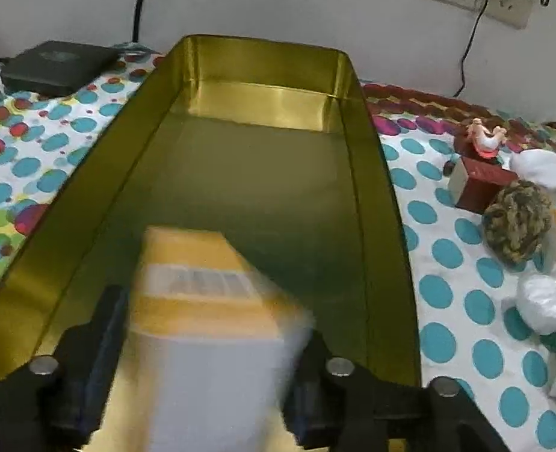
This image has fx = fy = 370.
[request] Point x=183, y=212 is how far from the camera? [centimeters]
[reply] Around 21.9 cm.
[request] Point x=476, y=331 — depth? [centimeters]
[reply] It's 19.1 cm away.
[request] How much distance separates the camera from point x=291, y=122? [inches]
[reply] It's roughly 12.1 in from the lens.
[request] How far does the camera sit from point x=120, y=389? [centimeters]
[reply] 14.2 cm from the camera.
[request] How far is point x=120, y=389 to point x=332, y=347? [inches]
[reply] It comes to 4.0 in.
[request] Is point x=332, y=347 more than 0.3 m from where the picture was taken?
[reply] nope
